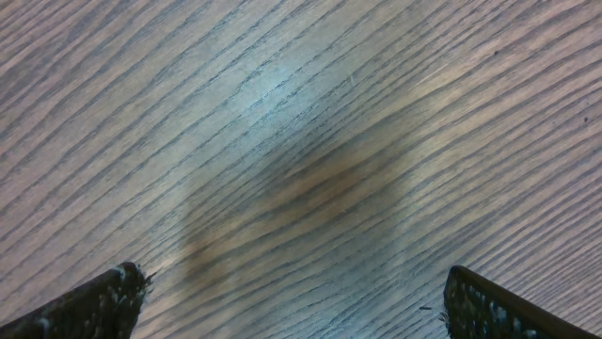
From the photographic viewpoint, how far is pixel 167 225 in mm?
153

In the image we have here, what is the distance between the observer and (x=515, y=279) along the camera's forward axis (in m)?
0.152

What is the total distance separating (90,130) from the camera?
15.0 cm

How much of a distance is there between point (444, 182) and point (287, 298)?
0.320 feet

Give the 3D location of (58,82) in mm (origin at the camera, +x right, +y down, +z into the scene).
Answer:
(-118, -42, 149)

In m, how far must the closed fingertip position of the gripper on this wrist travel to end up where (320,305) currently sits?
0.070

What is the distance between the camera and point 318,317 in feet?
0.508

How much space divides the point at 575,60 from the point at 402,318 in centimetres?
15.1

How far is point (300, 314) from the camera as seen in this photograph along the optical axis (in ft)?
0.508

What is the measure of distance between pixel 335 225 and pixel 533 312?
3.63 inches

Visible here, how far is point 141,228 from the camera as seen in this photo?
0.503 ft

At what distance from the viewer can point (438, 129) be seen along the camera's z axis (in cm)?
14.8

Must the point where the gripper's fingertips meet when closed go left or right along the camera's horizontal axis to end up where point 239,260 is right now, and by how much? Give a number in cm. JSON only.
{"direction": "left", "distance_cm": 2.9}

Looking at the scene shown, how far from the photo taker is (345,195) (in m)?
0.151

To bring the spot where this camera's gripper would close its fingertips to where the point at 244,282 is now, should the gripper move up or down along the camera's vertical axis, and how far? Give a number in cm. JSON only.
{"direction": "down", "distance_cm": 2.3}

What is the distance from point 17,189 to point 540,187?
26.2cm

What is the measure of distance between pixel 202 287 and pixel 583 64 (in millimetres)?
216

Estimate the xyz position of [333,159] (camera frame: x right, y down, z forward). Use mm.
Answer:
(17, -4, 150)

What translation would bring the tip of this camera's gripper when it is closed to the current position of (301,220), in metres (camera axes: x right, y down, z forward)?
(0.002, -0.009, 0.057)

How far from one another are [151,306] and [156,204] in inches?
2.09

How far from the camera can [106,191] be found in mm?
152

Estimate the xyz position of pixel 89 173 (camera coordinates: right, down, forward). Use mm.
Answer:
(-105, 3, 152)
